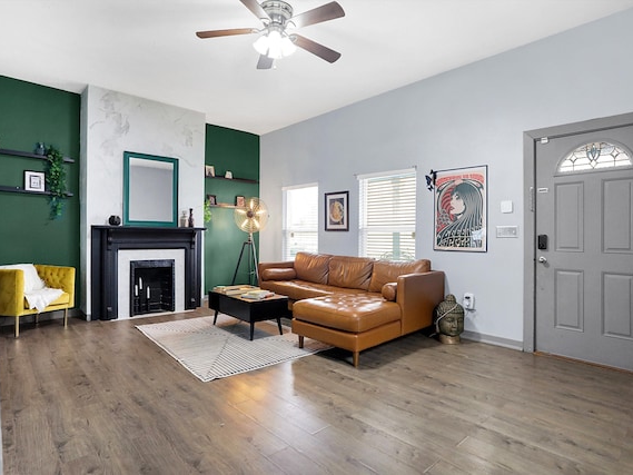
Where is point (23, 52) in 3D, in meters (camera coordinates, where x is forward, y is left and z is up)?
(4.03, 3.12, 1.97)

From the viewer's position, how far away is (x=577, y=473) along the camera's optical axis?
1.84m

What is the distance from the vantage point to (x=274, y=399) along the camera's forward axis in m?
2.63

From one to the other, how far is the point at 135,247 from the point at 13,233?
4.53 ft

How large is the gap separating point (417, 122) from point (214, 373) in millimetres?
3666

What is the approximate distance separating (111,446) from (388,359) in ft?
7.53

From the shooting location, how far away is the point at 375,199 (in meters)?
5.28

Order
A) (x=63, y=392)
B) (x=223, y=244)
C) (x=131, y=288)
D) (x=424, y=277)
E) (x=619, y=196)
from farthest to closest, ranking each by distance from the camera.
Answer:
(x=223, y=244) → (x=131, y=288) → (x=424, y=277) → (x=619, y=196) → (x=63, y=392)

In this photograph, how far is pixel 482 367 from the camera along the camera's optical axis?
330 cm

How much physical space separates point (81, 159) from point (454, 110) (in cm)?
484

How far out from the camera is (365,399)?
8.66ft

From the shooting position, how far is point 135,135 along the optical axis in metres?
5.29

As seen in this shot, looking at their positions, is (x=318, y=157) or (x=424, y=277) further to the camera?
(x=318, y=157)

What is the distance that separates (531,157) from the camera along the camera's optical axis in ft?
12.3

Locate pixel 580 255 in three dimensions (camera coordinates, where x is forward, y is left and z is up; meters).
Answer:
(3.48, -2.43, -0.16)

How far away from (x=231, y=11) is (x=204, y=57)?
980 mm

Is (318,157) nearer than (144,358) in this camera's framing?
No

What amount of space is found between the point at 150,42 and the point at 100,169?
2034 mm

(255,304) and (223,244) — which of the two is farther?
(223,244)

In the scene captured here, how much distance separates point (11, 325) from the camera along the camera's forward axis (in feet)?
15.0

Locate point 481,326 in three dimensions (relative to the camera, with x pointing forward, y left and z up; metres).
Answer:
(4.12, -1.80, -0.97)

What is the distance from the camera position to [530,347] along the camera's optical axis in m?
3.73

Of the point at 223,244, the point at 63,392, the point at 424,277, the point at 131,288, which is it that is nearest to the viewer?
the point at 63,392
